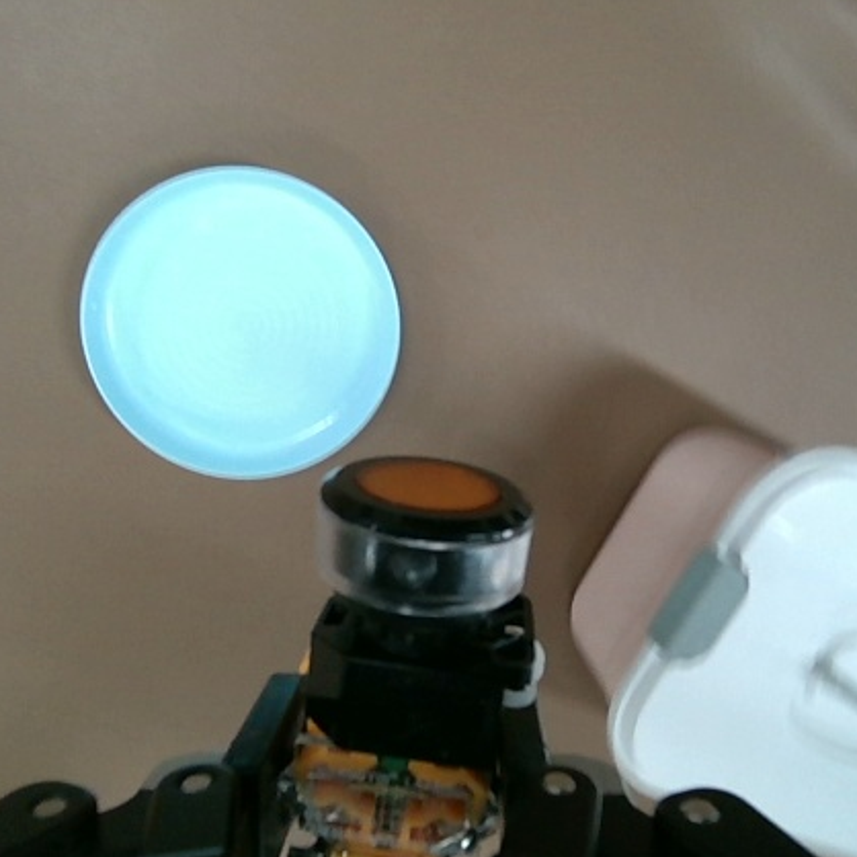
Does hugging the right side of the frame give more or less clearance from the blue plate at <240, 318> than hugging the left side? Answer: more
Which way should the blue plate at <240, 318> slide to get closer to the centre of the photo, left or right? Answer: right
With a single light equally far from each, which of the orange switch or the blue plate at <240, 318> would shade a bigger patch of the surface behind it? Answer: the blue plate
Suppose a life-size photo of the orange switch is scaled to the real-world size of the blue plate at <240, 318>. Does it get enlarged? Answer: yes
